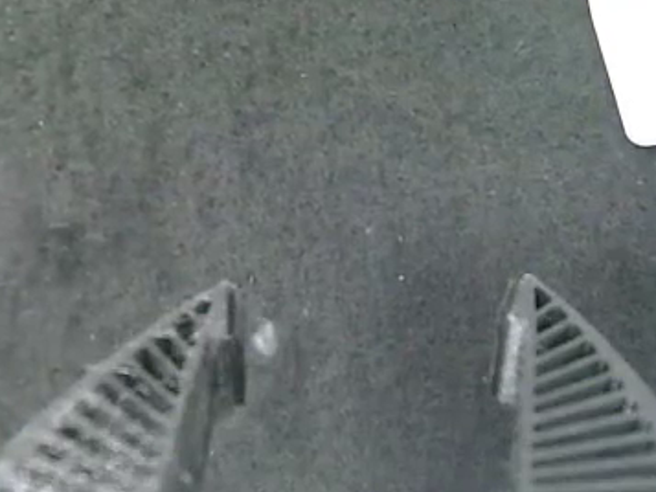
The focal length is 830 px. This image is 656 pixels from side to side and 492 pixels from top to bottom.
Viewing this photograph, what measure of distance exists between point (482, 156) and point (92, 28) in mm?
94

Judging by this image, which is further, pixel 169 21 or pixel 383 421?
pixel 169 21

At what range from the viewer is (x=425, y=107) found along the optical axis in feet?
0.589

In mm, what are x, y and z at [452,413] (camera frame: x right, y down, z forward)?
(24, 32, 162)

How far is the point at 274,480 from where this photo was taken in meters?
0.162

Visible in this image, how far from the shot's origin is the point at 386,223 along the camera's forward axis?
0.568ft

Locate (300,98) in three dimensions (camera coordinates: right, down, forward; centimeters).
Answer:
(-0.6, -3.3, 18.2)

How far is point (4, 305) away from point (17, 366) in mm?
13

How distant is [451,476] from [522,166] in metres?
0.064

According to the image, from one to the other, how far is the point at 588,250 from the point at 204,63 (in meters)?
0.092

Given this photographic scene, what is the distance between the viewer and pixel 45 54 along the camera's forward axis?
0.191 meters

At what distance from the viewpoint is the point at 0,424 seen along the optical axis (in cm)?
16.9

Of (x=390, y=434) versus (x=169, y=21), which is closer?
(x=390, y=434)

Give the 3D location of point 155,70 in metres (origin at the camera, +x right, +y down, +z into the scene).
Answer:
(-0.039, -0.040, 0.187)

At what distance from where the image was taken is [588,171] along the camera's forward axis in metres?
0.173

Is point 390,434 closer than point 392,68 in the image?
Yes

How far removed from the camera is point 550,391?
116 millimetres

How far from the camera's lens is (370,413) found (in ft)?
0.536

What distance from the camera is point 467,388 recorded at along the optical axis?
0.163 m

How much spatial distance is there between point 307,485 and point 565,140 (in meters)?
0.087

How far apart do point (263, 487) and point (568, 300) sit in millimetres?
69
